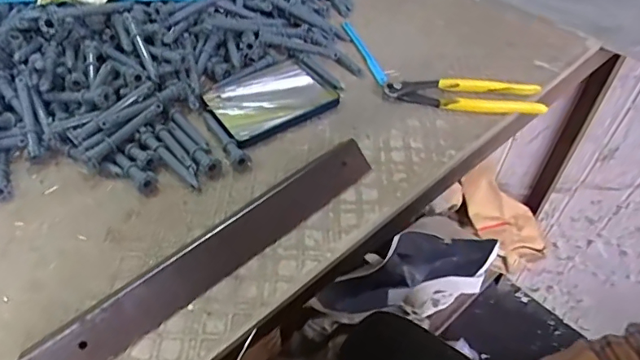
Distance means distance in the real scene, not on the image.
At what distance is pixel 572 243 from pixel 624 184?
202 mm

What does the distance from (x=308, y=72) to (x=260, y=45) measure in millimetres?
66

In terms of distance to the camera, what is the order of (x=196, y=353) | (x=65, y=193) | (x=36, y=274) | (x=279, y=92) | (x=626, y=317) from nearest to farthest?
(x=196, y=353), (x=36, y=274), (x=65, y=193), (x=279, y=92), (x=626, y=317)

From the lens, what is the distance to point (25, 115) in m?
0.473

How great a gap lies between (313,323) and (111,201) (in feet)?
2.255

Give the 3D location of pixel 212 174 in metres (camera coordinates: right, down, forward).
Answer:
(-0.104, -0.005, 0.455)

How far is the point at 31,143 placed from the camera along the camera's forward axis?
464mm

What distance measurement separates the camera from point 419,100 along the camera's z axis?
1.727ft

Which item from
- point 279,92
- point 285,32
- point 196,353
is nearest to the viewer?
point 196,353

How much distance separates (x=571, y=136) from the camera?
2.845 feet

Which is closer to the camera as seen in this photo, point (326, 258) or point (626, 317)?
point (326, 258)

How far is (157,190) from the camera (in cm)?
44.5

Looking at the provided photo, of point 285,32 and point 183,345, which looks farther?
point 285,32

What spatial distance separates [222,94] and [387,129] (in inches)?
7.36

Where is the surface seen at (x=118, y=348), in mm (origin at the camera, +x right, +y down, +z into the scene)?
(-145, 121, 339)

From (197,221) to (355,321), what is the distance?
652mm

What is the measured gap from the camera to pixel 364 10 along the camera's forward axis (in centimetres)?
64.4

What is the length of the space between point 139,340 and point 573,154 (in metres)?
0.831

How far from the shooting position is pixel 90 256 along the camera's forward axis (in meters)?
0.396

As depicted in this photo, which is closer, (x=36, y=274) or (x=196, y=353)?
(x=196, y=353)

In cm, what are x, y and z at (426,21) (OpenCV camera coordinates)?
(14.4, -21.6, 66.1)

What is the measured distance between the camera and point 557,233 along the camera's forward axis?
40.96 inches

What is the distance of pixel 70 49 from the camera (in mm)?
536
